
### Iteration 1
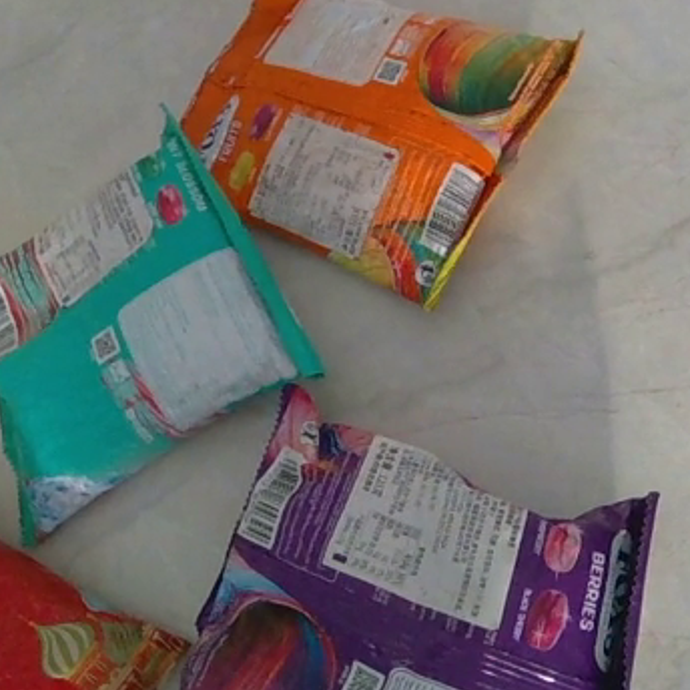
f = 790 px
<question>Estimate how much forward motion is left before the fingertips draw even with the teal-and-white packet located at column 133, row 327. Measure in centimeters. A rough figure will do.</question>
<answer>about 21 cm</answer>
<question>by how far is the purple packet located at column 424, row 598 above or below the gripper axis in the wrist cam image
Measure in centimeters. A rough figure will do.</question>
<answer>13 cm down</answer>
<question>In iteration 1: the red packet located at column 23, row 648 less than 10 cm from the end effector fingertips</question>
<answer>no</answer>
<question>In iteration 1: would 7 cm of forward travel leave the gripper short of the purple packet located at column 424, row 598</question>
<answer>yes</answer>

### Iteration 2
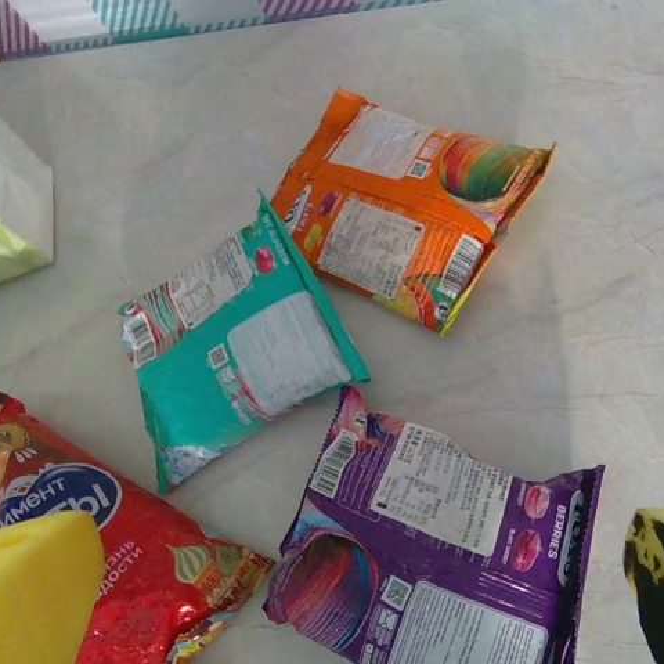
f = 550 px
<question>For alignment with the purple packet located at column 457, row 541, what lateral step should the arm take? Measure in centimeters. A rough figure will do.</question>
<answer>5 cm to the right</answer>
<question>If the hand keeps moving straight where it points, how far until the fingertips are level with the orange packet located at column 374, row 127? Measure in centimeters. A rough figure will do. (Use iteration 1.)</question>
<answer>about 26 cm</answer>

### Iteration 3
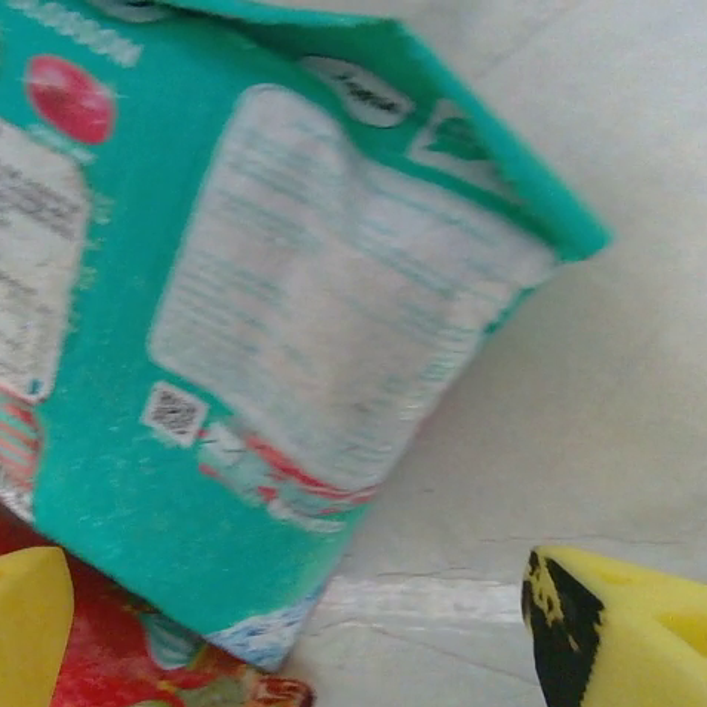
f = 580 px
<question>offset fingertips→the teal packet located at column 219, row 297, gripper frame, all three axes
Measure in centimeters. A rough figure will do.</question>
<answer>1 cm to the left, then 4 cm up, then 3 cm forward</answer>

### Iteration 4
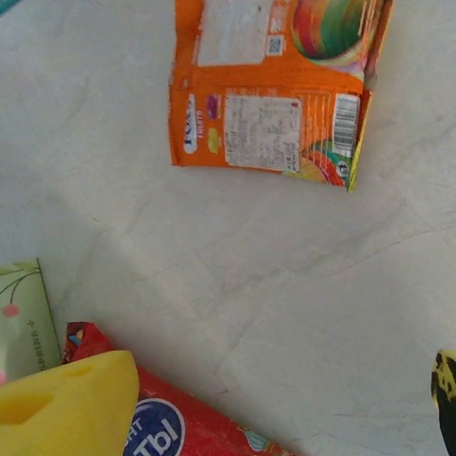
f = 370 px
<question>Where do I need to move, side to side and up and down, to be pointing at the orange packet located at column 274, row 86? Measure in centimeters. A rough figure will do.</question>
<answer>0 cm to the left, then 5 cm up</answer>
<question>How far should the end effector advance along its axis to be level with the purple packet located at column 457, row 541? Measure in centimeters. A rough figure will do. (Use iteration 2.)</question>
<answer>about 11 cm</answer>
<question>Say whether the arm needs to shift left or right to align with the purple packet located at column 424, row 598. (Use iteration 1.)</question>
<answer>right</answer>
